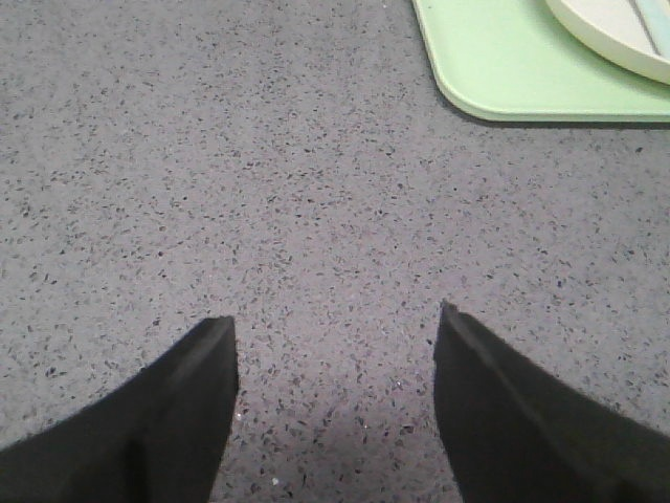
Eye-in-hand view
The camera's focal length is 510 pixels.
**How far back from the lens is pixel (165, 118) (centimeters)?**
27.7 cm

**How far back from the lens is pixel (238, 158) (centimeters)?**
26.6 cm

**How far back from the lens is pixel (39, 37) (centimeters)?**
30.5 cm

**How far back from the lens is pixel (86, 484) (centimeters)?**
6.1 cm

**How far back from the lens is pixel (633, 125) (centimeters)?**
31.5 cm

